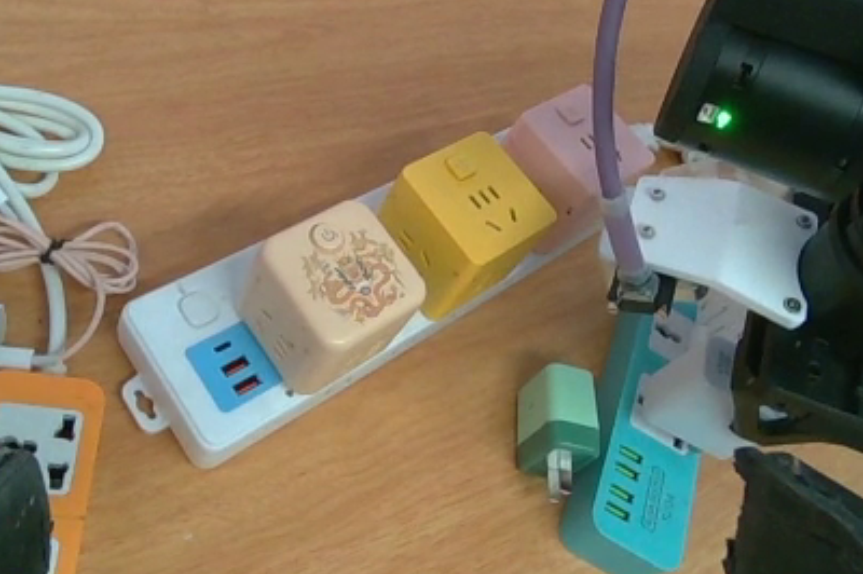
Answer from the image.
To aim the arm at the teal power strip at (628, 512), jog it 11.3cm right and 23.2cm down.
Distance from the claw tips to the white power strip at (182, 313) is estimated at 29.6cm.
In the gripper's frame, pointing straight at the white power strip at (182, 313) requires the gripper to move down.
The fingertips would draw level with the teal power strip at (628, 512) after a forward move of 22.1cm.
